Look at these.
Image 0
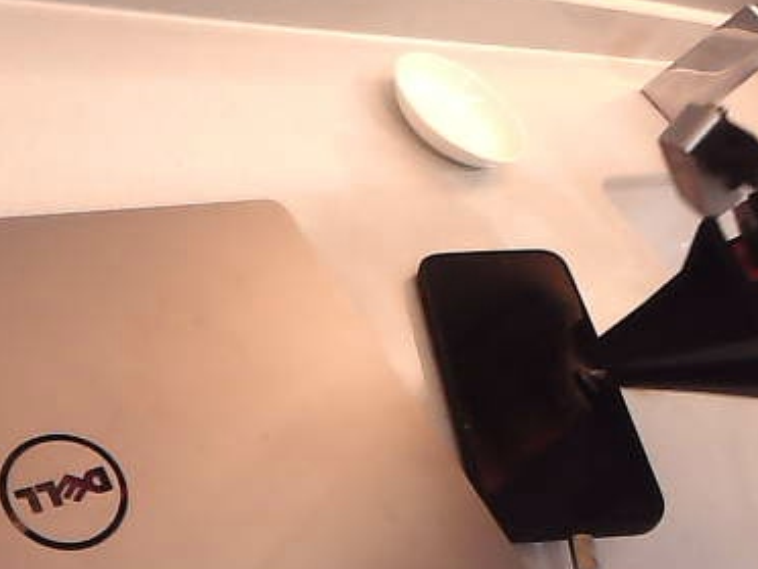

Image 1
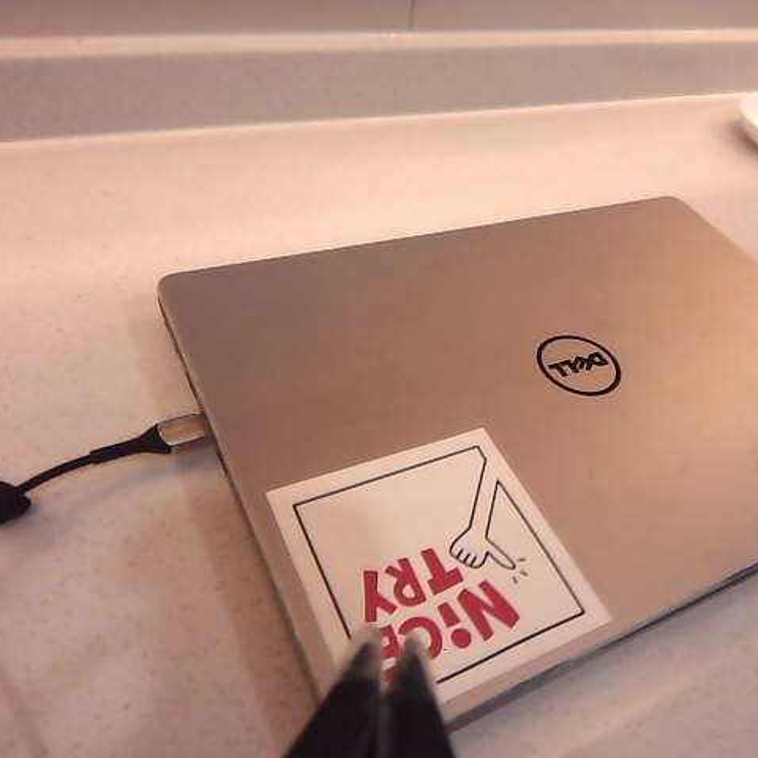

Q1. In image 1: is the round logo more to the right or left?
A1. Right

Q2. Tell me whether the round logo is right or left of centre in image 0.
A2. Left

